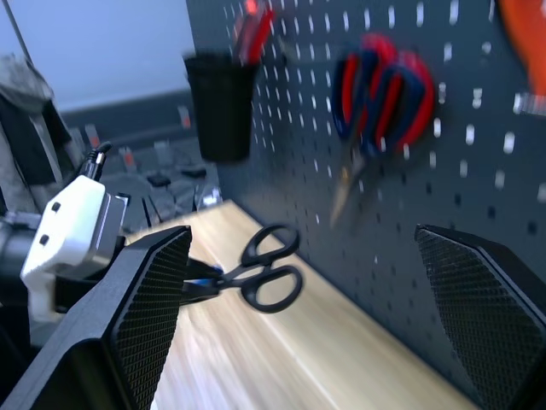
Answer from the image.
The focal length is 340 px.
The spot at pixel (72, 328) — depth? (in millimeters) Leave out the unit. 61
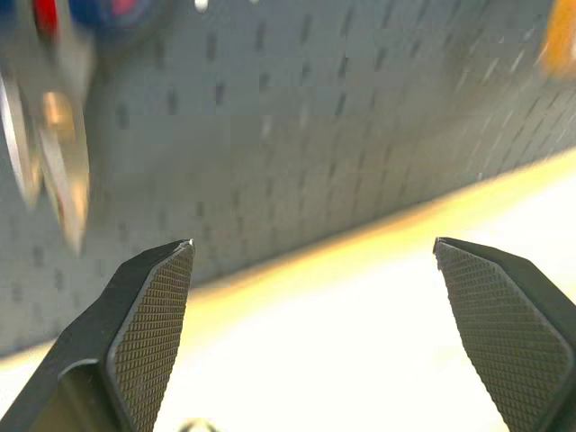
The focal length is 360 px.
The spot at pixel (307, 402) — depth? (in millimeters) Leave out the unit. 223
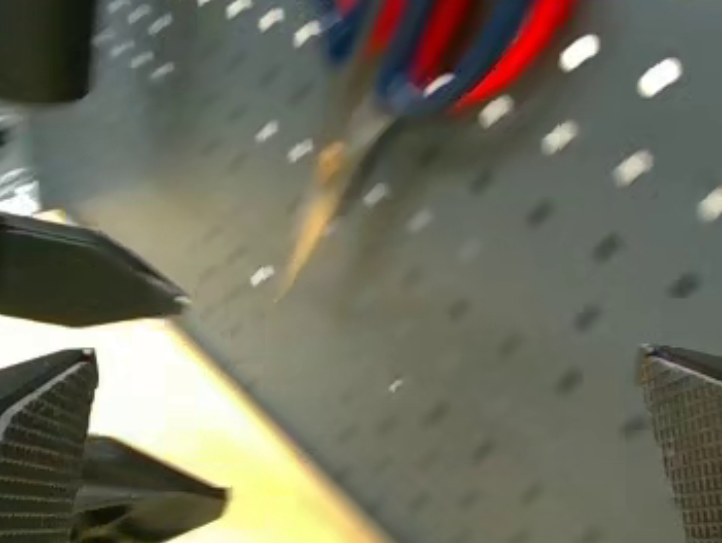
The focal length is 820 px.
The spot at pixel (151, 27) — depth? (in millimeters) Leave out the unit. 377
